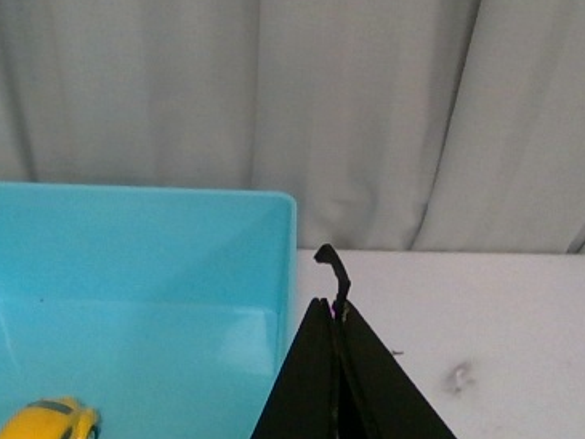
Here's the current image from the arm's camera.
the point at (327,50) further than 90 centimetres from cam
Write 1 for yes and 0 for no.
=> 0
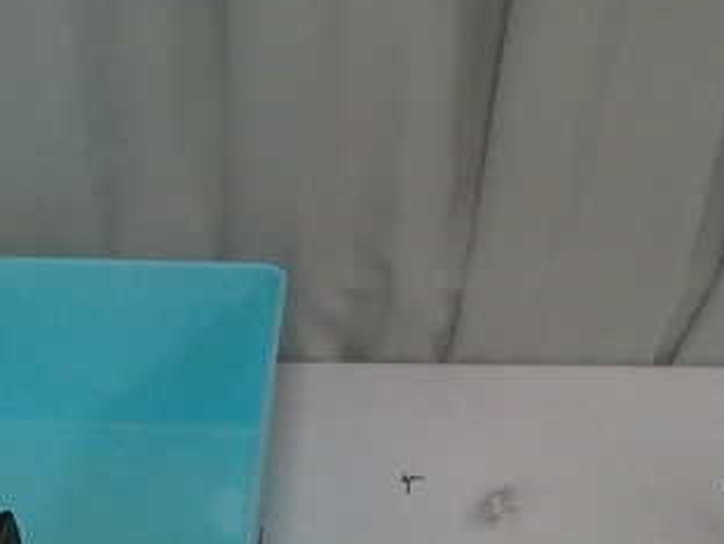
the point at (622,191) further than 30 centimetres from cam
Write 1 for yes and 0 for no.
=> 1
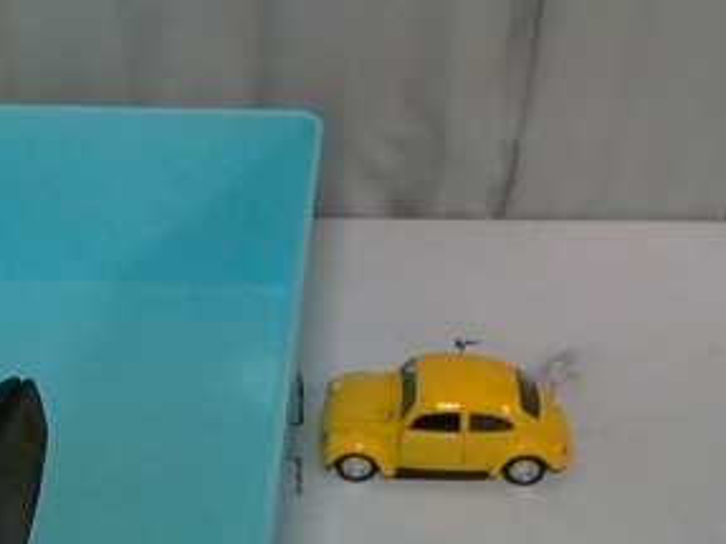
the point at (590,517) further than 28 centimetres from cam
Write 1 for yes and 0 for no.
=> 1
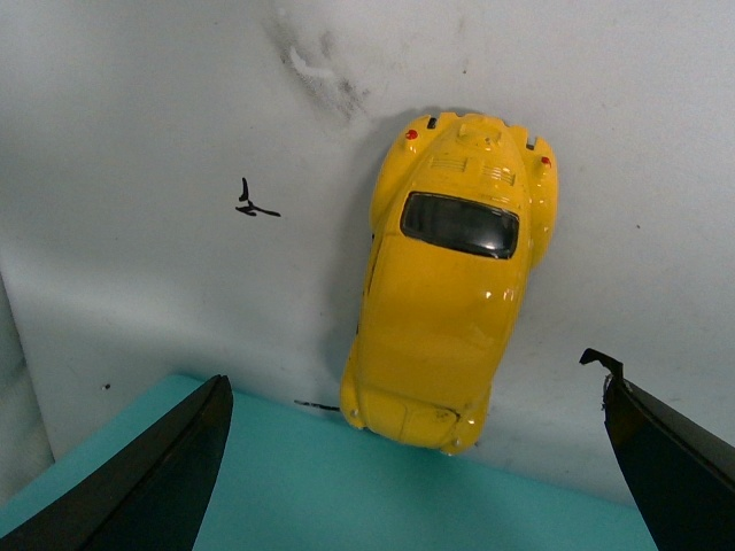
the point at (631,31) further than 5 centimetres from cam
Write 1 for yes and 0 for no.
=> 1
